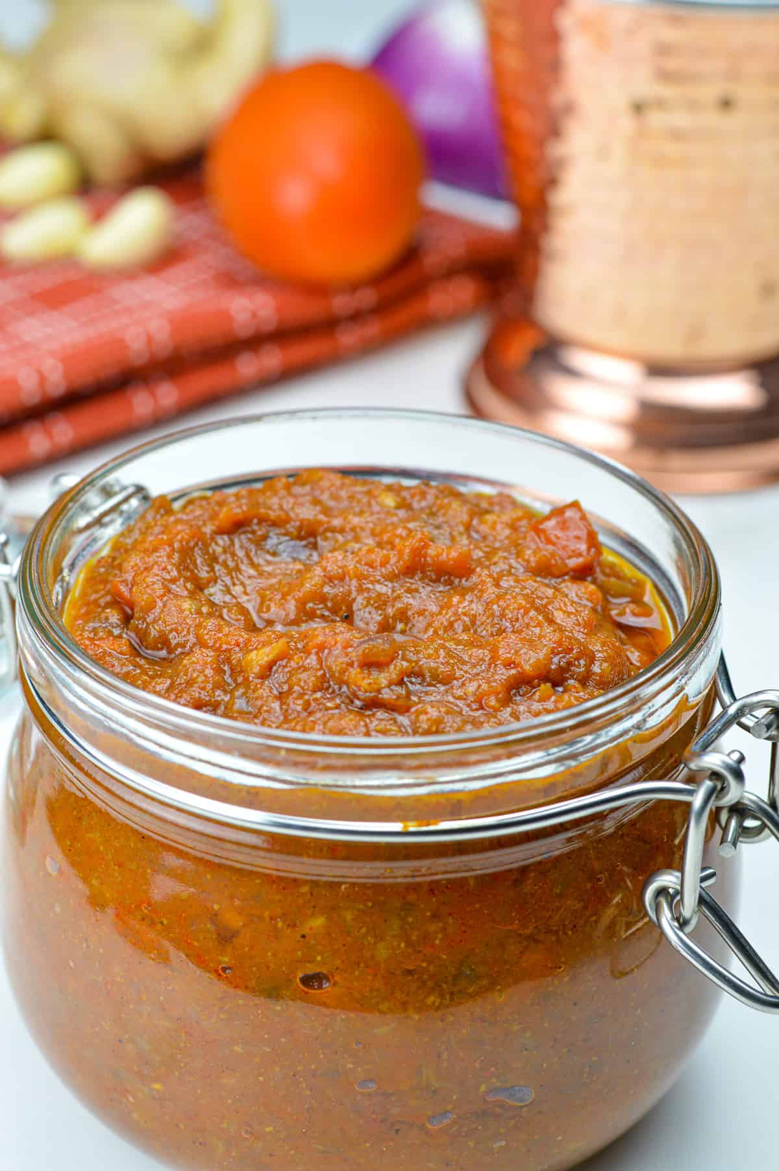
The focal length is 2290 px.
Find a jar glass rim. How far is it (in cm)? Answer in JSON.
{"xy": [365, 745], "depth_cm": 31.4}
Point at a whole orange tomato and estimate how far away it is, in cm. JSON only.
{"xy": [319, 174], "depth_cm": 56.0}
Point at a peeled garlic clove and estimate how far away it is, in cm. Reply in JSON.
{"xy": [130, 232], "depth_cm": 58.4}
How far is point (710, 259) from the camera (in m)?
0.512
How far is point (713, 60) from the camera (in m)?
0.483
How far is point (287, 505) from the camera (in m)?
0.374
